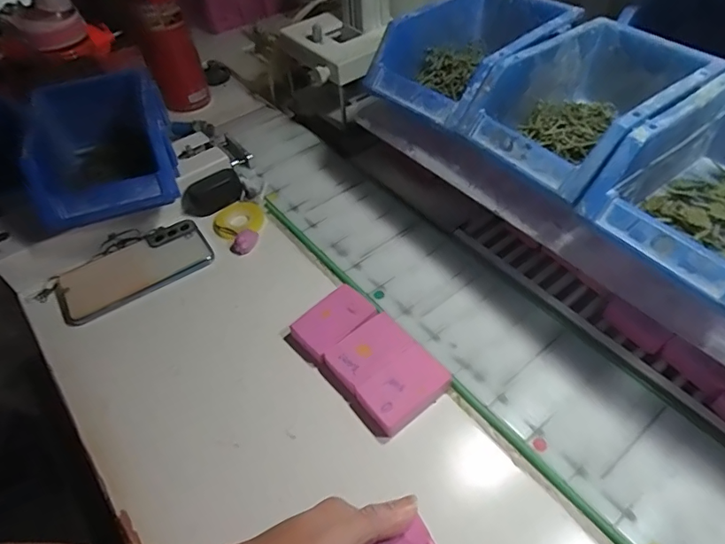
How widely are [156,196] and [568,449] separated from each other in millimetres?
438

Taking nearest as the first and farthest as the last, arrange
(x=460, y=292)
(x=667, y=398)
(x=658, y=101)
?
(x=658, y=101), (x=667, y=398), (x=460, y=292)

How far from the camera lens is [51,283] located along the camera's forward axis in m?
0.513

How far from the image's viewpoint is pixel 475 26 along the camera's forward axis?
525 millimetres

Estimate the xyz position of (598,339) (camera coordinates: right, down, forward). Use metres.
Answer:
(0.214, 0.061, 0.438)

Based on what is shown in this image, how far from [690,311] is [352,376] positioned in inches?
9.93

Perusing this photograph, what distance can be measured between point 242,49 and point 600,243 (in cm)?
74.7

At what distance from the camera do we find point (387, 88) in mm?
462

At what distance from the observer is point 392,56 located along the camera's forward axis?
47.6 centimetres

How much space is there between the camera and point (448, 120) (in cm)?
42.0

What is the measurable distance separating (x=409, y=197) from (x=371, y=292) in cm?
15.4

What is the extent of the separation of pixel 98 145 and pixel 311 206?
10.43 inches

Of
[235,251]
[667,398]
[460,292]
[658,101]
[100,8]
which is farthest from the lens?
[100,8]

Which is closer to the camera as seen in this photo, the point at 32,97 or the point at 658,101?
the point at 658,101

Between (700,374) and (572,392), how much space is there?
0.108m

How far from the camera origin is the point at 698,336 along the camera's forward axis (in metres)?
0.318

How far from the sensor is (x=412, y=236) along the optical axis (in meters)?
0.527

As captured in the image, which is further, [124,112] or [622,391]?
[124,112]

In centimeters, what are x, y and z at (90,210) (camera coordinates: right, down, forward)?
(-26.7, -6.1, 49.0)

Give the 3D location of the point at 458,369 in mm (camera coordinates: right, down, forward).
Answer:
(82, 83, 418)

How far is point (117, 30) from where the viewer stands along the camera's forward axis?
739 millimetres

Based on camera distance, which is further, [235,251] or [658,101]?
[235,251]

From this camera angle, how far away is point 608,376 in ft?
1.341
